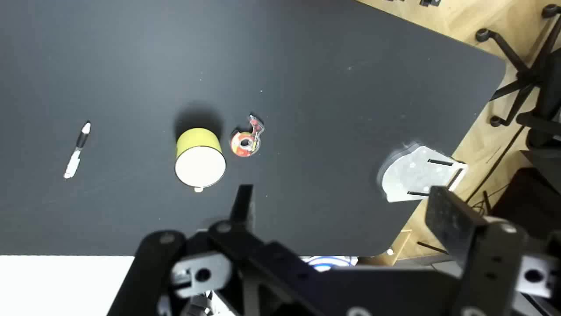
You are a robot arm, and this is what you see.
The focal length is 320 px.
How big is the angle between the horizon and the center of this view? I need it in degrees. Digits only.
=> 52
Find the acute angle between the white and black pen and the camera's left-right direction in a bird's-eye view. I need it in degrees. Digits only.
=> 57
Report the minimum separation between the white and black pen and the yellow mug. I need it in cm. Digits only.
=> 15.2
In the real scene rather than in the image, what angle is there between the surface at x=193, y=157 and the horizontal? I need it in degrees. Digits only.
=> 5
